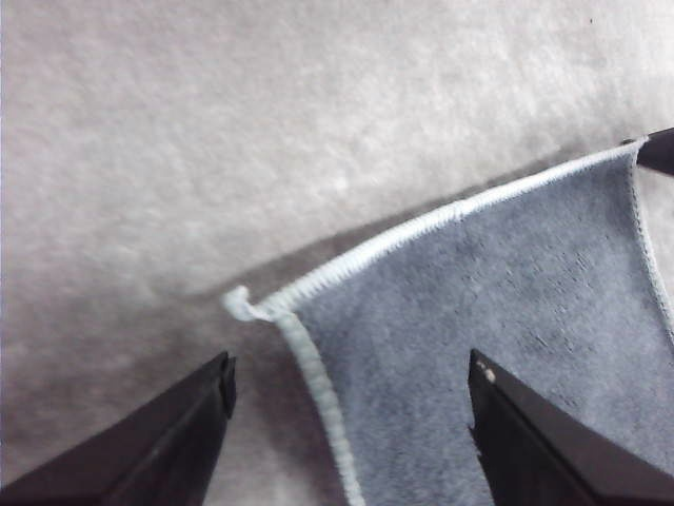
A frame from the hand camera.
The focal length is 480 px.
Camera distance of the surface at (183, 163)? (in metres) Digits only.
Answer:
0.140
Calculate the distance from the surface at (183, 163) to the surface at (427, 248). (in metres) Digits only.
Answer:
0.094
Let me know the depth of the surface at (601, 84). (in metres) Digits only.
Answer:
0.299
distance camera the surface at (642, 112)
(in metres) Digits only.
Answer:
0.324
